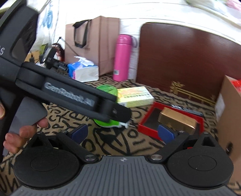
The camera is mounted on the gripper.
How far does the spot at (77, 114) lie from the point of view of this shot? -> roughly 25.9 centimetres
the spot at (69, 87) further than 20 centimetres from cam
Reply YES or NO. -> NO
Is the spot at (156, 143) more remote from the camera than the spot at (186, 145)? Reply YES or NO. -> YES
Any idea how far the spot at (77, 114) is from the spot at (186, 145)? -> roughly 24.7 centimetres
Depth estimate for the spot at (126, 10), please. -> roughly 39.1 centimetres
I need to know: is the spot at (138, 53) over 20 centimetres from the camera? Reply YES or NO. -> YES
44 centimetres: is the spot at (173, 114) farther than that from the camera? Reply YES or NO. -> NO
